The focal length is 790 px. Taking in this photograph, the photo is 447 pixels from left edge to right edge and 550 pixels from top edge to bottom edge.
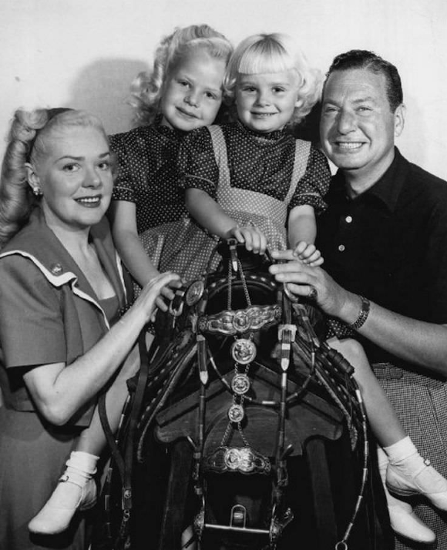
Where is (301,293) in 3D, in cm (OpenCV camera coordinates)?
(19, 5, 196)

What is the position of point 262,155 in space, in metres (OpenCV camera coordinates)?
(0.12, -0.36, 2.36)

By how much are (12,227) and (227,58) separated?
0.85m

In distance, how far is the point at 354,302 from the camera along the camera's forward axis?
2.11m

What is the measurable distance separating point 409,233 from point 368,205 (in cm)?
17

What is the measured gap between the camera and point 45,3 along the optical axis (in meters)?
2.74

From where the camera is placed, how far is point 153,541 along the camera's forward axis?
1.76 m

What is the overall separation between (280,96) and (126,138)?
490 millimetres

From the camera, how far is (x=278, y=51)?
2.33 m

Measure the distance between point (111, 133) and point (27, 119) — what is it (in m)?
0.75

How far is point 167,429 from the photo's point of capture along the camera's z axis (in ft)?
5.59

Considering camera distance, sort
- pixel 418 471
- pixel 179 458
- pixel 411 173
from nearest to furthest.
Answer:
pixel 179 458 → pixel 418 471 → pixel 411 173

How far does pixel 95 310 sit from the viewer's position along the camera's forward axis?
208 cm

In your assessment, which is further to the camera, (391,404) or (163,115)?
(163,115)

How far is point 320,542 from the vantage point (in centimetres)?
169

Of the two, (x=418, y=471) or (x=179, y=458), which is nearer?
(x=179, y=458)

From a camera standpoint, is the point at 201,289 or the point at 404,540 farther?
the point at 404,540

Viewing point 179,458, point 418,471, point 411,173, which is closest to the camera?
point 179,458

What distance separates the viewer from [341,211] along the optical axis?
2.46 metres

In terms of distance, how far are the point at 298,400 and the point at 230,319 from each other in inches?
9.2

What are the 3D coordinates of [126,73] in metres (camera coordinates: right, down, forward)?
(-0.35, -0.71, 2.80)

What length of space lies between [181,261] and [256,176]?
34cm

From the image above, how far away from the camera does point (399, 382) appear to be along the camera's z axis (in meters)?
2.34
